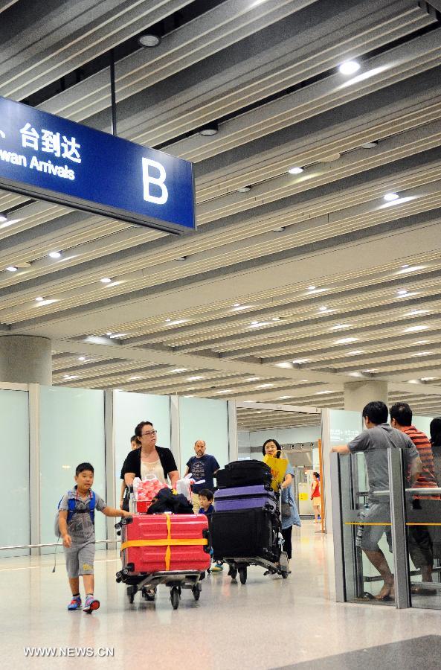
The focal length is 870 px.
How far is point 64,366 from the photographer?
76.4 ft

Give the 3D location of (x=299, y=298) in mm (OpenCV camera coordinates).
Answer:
(1371, -640, 15109)

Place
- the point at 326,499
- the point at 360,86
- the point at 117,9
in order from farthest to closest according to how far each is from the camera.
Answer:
the point at 326,499
the point at 360,86
the point at 117,9

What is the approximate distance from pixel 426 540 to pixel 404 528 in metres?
0.18

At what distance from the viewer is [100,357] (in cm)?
2161

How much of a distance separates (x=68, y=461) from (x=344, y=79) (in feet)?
33.7

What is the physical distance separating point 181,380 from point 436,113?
18605 mm

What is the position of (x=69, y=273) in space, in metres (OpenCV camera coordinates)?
(-2.30, -0.94, 13.25)

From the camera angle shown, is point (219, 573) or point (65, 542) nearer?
point (65, 542)

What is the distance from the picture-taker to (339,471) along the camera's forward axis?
720 centimetres

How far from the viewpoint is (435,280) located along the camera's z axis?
46.0 ft

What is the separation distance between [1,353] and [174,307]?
3.71m

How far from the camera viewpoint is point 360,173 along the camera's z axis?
9.74 m

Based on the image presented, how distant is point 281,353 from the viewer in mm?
20969

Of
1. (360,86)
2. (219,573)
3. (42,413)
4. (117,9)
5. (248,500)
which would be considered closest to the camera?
(117,9)

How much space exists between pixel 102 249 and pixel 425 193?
4369 mm

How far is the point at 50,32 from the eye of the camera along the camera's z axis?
21.3 feet

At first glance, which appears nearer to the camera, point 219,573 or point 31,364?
point 219,573

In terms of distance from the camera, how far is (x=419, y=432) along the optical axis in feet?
24.0

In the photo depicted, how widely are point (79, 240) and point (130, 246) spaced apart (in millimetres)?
762

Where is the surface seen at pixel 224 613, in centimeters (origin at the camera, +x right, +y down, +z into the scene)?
(3, 213, 664)

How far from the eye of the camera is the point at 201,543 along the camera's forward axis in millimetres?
7344

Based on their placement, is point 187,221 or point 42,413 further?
point 42,413
